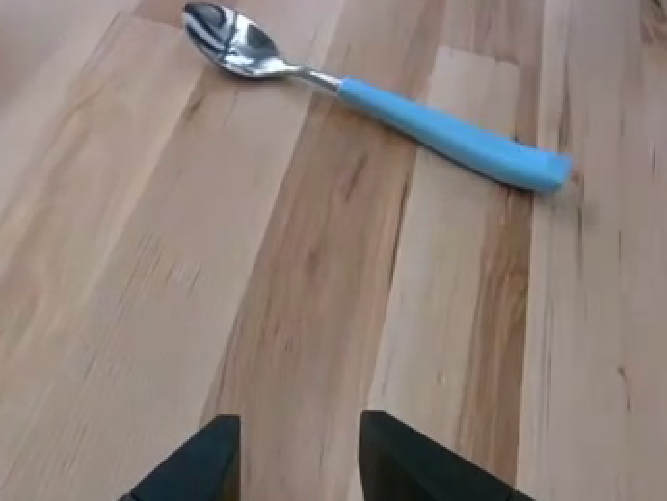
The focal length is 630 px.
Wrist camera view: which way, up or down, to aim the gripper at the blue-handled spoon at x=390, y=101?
The gripper should go up.
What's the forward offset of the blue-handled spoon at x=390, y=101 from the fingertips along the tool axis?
Looks like 5.8 in.
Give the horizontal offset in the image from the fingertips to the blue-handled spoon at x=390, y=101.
Roughly 1.6 in to the right.
